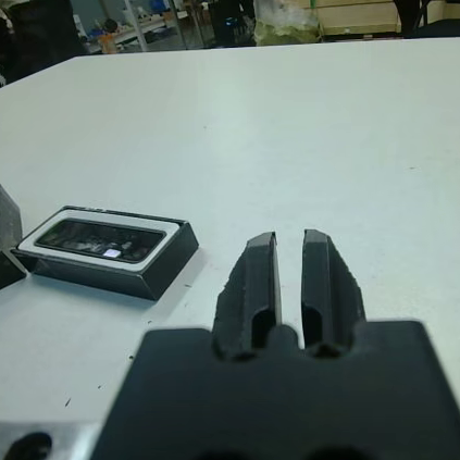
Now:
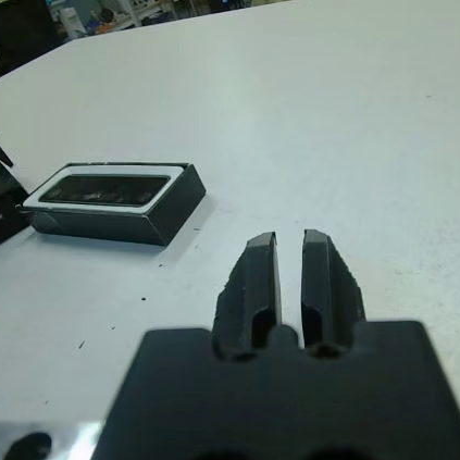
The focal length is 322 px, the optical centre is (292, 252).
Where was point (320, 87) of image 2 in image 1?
[313, 144]
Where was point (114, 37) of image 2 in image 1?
[119, 59]
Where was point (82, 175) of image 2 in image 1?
[78, 220]
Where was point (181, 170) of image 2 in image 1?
[177, 227]
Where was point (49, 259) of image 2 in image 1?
[39, 303]
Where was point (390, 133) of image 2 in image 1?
[375, 202]
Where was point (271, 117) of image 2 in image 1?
[265, 171]
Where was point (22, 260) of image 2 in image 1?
[12, 301]
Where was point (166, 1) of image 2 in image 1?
[171, 18]
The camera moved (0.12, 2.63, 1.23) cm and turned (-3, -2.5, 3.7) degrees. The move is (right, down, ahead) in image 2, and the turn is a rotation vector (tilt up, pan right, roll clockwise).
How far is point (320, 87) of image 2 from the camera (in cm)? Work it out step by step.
In image 1: (313, 144)
Lens distortion: small
With the camera's turn undone = (313, 144) rotated by (3, 2.5, -3.7) degrees = (320, 123)
Parallax in y = 123 - 87 = 36 px
Pixels from centre = 123 - 252 = -129 px
Depth = (focal length * move down - pixels from centre * move ahead) / parallax = (322 * 2.63 - (-129) * 1.23) / 36 = (846.86 - (-158.67)) / 36 = 1005.53 / 36 = 27.9 cm
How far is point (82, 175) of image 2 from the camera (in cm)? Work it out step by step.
In image 1: (78, 220)
Lens distortion: small
With the camera's turn undone = (78, 220) rotated by (3, 2.5, -3.7) degrees = (95, 217)
Parallax in y = 217 - 175 = 42 px
Pixels from centre = 217 - 252 = -35 px
Depth = (focal length * move down - pixels from centre * move ahead) / parallax = (322 * 2.63 - (-35) * 1.23) / 42 = (846.86 - (-43.05)) / 42 = 889.91 / 42 = 21.2 cm
